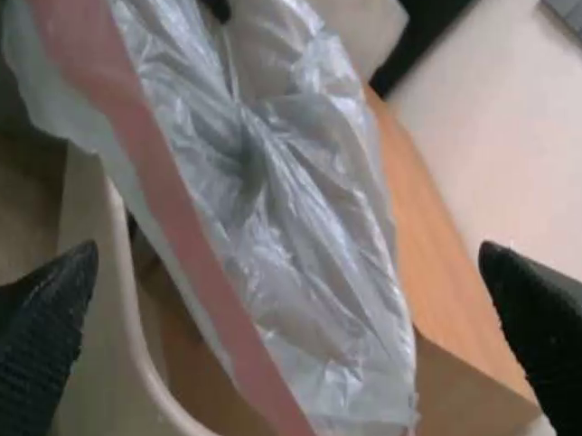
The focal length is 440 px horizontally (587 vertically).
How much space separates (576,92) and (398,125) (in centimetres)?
23.4

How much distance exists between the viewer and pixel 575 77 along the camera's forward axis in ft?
2.061

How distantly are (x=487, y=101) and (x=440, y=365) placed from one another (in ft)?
1.381

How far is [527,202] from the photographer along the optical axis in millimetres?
632

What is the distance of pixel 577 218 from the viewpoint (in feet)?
1.930

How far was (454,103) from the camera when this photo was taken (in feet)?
2.436

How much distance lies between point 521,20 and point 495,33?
0.121 feet

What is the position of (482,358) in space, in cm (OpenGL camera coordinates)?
(18.8, -10.5, -45.0)

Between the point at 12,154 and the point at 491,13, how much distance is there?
774mm

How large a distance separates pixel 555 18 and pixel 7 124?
818 millimetres

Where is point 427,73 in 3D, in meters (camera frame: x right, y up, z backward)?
(0.233, 0.187, -0.790)

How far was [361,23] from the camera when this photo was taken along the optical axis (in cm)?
70.0

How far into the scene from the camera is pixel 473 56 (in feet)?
2.424

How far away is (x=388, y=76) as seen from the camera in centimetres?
80.0

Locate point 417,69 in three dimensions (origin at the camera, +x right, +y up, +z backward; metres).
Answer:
(0.219, 0.195, -0.802)

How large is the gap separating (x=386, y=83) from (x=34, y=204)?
1.992 feet

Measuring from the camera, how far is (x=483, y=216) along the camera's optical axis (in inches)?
26.32

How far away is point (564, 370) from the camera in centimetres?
9.4
